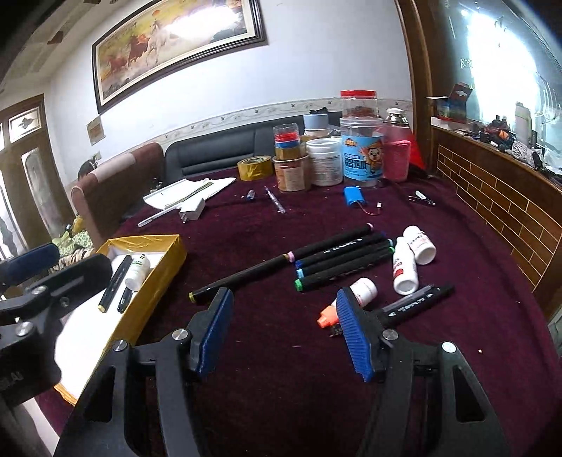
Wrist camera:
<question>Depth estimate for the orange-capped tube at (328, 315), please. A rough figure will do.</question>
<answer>0.2 m.</answer>
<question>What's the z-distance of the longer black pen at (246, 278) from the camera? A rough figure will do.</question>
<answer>0.3 m.</answer>
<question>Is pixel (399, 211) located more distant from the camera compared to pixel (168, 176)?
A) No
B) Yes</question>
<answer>A</answer>
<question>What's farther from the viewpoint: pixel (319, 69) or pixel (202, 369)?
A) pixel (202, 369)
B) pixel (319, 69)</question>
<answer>B</answer>
